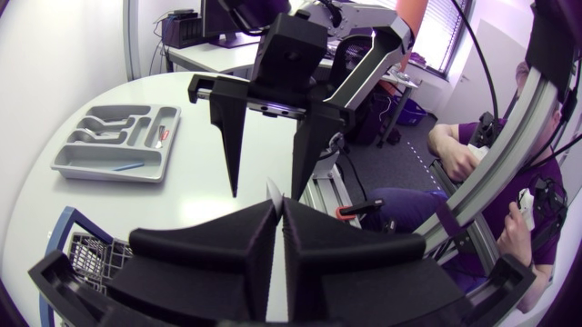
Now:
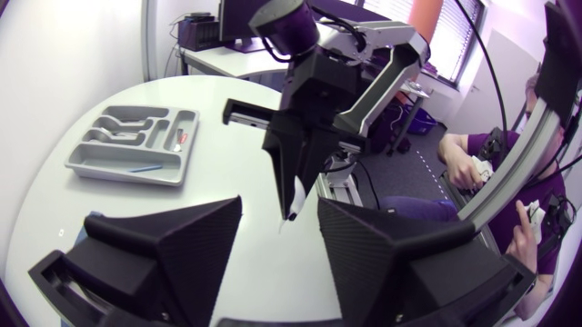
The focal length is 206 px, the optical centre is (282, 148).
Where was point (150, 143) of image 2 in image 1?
[132, 141]
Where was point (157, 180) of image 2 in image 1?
[139, 177]
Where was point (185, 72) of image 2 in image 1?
[171, 70]
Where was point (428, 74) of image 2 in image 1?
[417, 65]
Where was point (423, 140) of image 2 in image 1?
[413, 131]
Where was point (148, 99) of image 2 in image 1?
[131, 98]
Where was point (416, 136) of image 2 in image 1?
[406, 127]
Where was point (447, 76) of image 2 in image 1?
[436, 67]
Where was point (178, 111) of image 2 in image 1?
[160, 108]
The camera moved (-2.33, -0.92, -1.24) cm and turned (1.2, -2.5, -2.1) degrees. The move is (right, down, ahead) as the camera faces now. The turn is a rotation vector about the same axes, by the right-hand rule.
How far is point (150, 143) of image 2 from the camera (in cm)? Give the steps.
Same point in image 1: (132, 141)
Lens distortion: too large to triangulate
Estimated depth ≈ 45.7 cm
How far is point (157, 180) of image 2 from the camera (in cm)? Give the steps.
Same point in image 1: (139, 177)
Lens distortion: too large to triangulate
Estimated depth ≈ 37.3 cm
